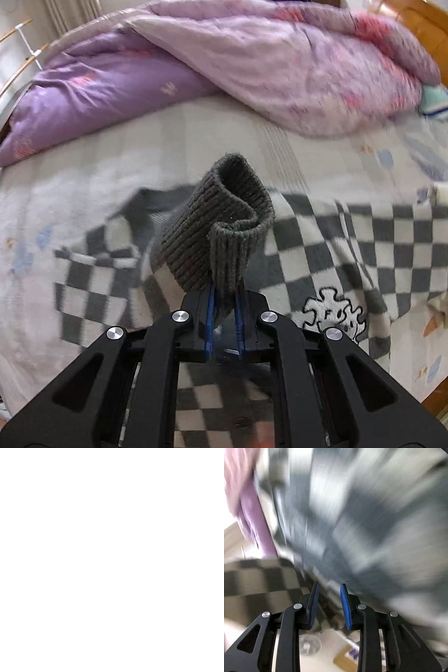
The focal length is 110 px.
Between pixel (257, 518) and pixel (266, 552), how much farther out is the latter (inches)? Use a full sentence. Pixel (266, 552) is more remote from the camera than pixel (257, 518) by 10.4 inches.
please estimate depth for pixel (270, 536)
Give it in inches. Use a full sentence. Pixel (270, 536) lies at roughly 22.5 inches from the camera.
Need depth of pixel (311, 615) from the camera. Give it in inches. Use a full sentence. Pixel (311, 615) lies at roughly 2.7 inches from the camera.
In this photo, does pixel (257, 508) lie less than 10 inches from the point the shot was taken from? Return a boolean. false
distance from camera to pixel (246, 512) (inches)? Use a full sentence. Along the camera's viewing axis, pixel (246, 512) is 15.6 inches out.
Depth reading at pixel (241, 550) (inches)? Use a full sentence. Measured from the camera, pixel (241, 550) is 81.3 inches away.
Report the point-to-point distance between pixel (311, 615) and pixel (270, 536). Give it in inches. Use a full sentence. The 3D distance between pixel (311, 615) and pixel (270, 536) comes to 26.2 inches.
